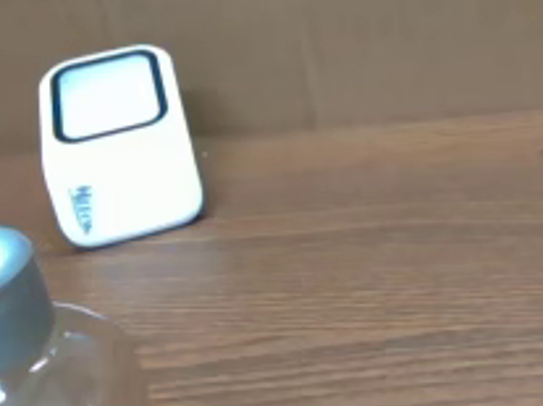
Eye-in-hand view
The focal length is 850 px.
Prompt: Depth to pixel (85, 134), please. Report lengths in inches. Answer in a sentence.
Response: Along the camera's viewing axis, pixel (85, 134) is 21.5 in out.

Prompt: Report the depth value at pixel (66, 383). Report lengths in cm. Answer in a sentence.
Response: Pixel (66, 383) is at a depth of 22.3 cm.

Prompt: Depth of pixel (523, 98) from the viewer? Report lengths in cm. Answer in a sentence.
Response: In this image, the depth of pixel (523, 98) is roughly 60.2 cm.

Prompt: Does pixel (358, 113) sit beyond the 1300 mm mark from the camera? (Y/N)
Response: N

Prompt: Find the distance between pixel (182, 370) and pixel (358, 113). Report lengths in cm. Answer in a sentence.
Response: The segment joining pixel (182, 370) and pixel (358, 113) has a length of 28.7 cm.

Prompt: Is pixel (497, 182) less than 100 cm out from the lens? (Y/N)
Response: Y

